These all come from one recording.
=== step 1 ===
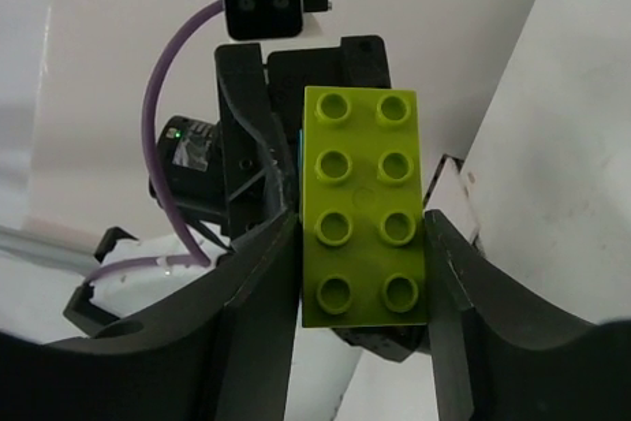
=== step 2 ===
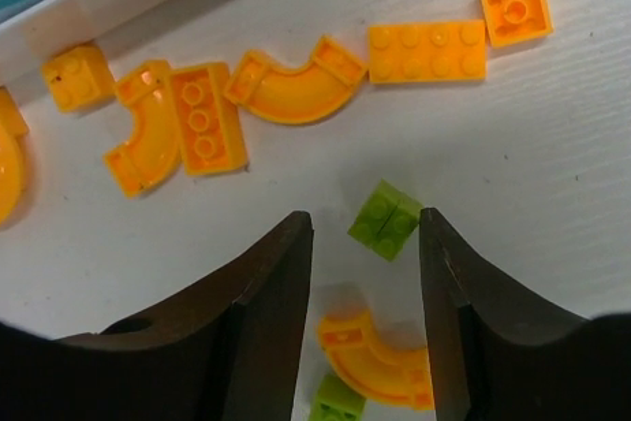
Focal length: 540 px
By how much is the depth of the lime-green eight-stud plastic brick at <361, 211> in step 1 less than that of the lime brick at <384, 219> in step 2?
25 millimeters

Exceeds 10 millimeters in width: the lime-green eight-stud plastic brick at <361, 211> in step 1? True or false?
True

